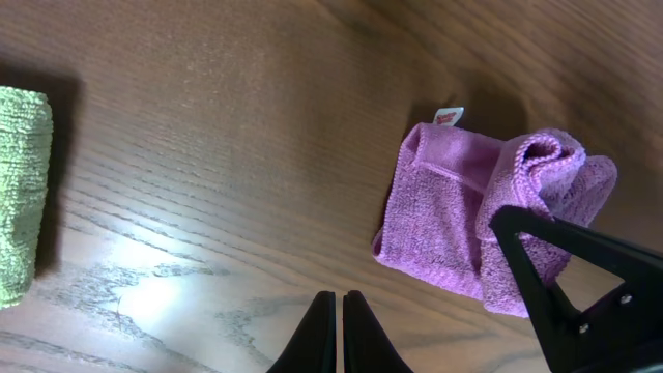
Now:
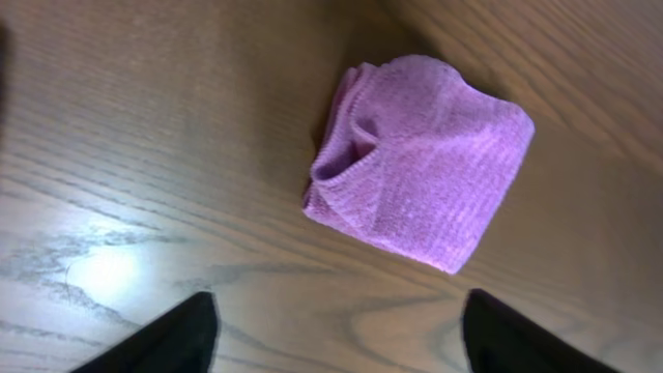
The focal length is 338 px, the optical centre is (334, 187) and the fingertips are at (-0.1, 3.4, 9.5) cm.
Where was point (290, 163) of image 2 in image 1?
[330, 198]
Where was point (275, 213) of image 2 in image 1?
[314, 247]
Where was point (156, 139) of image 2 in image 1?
[203, 175]
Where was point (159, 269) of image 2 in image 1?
[202, 301]
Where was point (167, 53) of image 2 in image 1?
[215, 95]
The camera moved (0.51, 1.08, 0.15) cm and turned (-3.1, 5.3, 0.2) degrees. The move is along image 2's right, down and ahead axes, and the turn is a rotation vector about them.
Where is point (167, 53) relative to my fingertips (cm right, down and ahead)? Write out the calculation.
Same point in image 1: (215, 95)
Lens distortion: small
Without the rotation = (215, 95) rotated by (3.1, -5.3, -0.2) degrees = (176, 72)
Shift in y = 72 − 53 = 19 px
Pixels from centre = 72 − 187 = -115 px
Depth = (focal length × move down − pixels from centre × move ahead) / shift = (338 × 1.08 − (-115) × 0.15) / 19 = (365.04 − (-17.25)) / 19 = 382.29 / 19 = 20.1 cm
Right of the camera ≈ -10.1 cm
Down from the camera ≈ -8.1 cm
Offset = (right, down, depth) − fingertips = (-10.1, -8.1, 20.1) − (-0.1, 3.4, 9.5) = (-10.0, -11.5, 10.6) cm
Between the fingers? no
